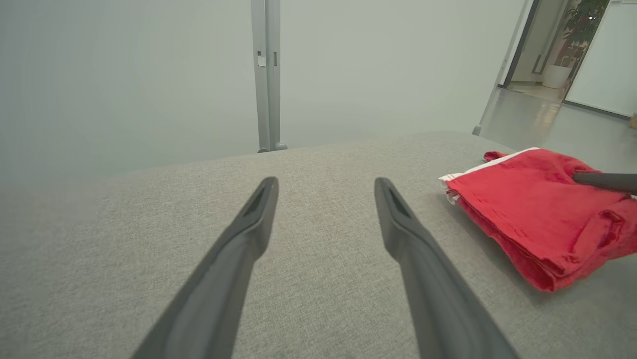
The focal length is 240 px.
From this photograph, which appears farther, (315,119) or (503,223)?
(315,119)

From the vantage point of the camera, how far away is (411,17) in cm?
74.5

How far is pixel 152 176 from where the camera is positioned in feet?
1.082

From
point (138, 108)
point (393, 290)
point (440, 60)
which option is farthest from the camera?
point (440, 60)

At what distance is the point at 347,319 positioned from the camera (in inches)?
7.06

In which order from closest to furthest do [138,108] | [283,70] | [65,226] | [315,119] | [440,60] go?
[65,226], [138,108], [283,70], [315,119], [440,60]

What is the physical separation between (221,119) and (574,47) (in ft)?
14.905

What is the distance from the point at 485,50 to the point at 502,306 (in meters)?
1.060

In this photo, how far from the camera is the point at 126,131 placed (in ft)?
1.867

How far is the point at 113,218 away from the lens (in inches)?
9.83

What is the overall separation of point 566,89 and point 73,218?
4415 millimetres

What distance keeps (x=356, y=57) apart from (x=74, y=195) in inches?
28.39

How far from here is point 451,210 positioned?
0.989 ft

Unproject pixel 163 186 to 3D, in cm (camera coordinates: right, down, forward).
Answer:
(-19.9, 1.9, 30.9)

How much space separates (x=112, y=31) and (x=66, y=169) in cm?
34.3

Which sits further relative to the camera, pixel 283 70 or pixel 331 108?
pixel 331 108

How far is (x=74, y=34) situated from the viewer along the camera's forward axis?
45.1 cm

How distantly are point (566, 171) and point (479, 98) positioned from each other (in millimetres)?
924

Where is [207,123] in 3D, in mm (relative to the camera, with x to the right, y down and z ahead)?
(-294, -127, 639)

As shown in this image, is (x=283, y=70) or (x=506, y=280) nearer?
(x=506, y=280)

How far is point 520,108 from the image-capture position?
2.525 metres

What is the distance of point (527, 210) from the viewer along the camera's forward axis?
24.7cm

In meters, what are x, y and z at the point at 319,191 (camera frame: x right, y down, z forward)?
(0.002, 0.026, 0.313)
